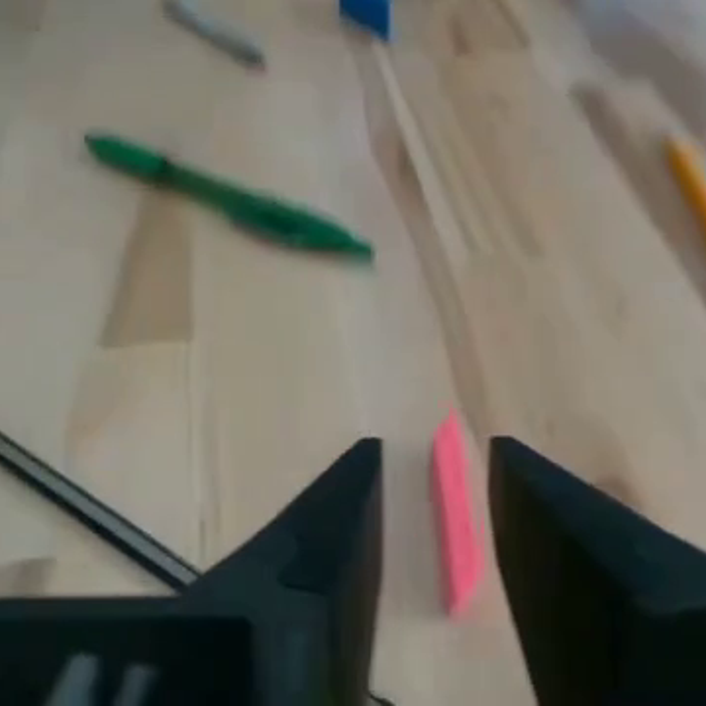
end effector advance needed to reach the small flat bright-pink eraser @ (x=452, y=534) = 49 millimetres
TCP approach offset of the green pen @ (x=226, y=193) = 160 millimetres
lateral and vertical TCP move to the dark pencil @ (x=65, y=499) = 100 millimetres left, 45 millimetres down
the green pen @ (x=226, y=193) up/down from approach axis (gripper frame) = 28 millimetres up
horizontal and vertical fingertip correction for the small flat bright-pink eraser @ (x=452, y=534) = 8 millimetres right, 50 millimetres down
